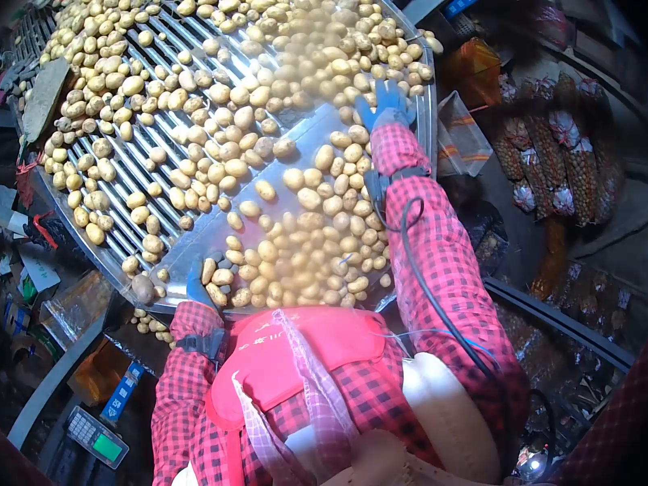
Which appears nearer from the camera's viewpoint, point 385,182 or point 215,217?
point 385,182

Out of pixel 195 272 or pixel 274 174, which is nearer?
pixel 195 272

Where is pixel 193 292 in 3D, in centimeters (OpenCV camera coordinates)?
(-26.9, 10.3, 45.9)

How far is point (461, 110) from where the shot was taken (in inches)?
29.98

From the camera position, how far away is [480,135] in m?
0.786

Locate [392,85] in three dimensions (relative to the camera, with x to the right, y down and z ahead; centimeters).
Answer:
(16.2, -36.4, 48.1)

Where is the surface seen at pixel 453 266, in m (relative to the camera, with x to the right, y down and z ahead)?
(0.155, 0.028, 0.269)

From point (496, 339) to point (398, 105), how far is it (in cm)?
48.9

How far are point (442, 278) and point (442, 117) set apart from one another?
1023mm

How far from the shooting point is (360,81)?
1.527 ft

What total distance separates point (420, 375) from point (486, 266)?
1.525 m

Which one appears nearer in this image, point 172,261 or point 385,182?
point 385,182

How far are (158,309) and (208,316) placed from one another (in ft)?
0.524

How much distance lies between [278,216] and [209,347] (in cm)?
31.3

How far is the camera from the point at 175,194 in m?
0.460

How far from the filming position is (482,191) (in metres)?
1.471

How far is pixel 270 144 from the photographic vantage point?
47.3 centimetres

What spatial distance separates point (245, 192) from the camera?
0.523 metres

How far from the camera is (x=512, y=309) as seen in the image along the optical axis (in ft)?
4.784

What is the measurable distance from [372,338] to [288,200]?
14.82 inches

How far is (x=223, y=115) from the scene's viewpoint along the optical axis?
0.433 metres
